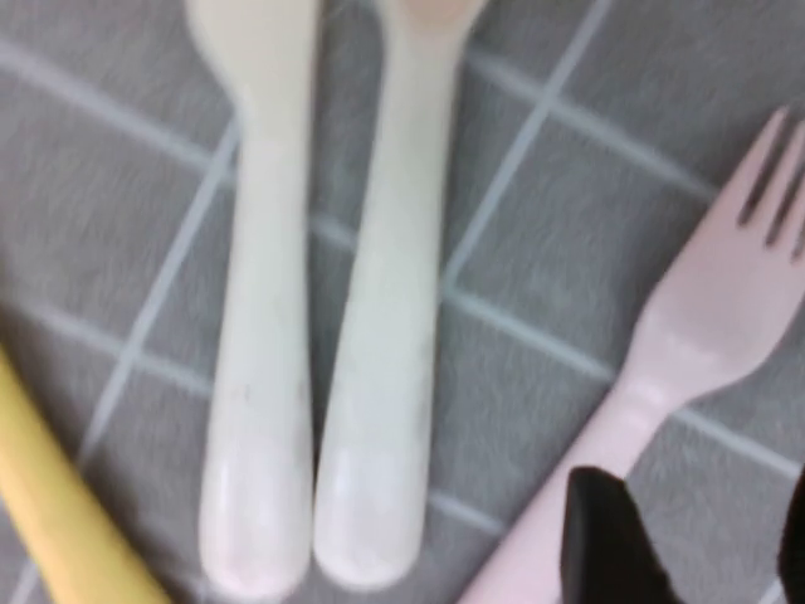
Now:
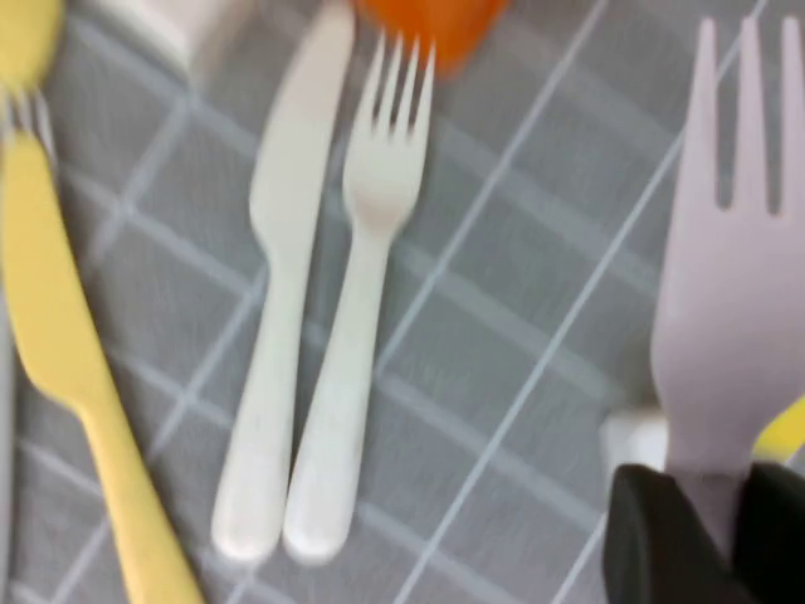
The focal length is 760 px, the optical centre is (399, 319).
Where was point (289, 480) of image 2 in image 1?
[315, 474]
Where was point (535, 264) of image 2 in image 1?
[727, 69]
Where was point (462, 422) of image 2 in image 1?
[595, 359]
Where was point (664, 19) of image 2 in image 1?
out of view
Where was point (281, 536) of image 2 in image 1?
[312, 557]
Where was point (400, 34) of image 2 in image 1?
out of view
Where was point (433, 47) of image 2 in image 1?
out of view
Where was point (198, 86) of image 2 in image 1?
out of view
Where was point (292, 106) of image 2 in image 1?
out of view
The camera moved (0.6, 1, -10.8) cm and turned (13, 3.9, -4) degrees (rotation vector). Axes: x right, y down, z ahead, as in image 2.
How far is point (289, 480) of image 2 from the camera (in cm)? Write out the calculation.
Same point in image 1: (315, 474)
Lens distortion: small
Without the rotation = (315, 474) rotated by (-13, -3.9, 4) degrees = (235, 660)
Parallax in y = 660 − 480 = 180 px
Pixels from centre = 660 − 319 = 341 px
Depth = (focal length × move down − pixels from centre × move ahead) / parallax = (760 × 1 − 341 × (-10.8)) / 180 = (760 − (-3682.8)) / 180 = 4442.8 / 180 = 24.7 cm
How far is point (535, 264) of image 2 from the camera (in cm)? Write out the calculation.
Same point in image 1: (727, 69)
Lens distortion: small
Without the rotation = (727, 69) rotated by (-13, -3.9, 4) degrees = (664, 273)
Parallax in x = 664 − 535 = 129 px
Pixels from centre = 664 − 399 = 265 px
Depth = (focal length × move right − pixels from centre × move ahead) / parallax = (760 × 0.6 − 265 × (-10.8)) / 129 = (456 − (-2862)) / 129 = 3318 / 129 = 25.7 cm
